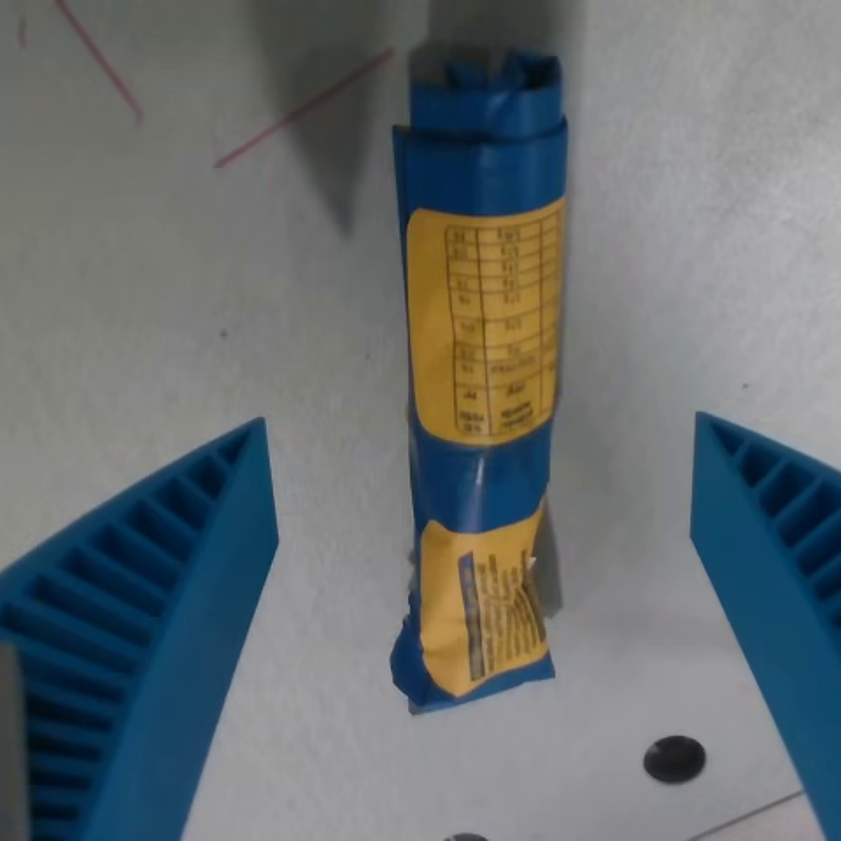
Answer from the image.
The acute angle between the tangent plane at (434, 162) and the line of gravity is 50 deg.
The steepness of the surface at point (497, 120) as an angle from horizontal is 15 deg.
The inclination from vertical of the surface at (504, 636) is 67 deg.
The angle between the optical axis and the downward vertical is 26 deg.
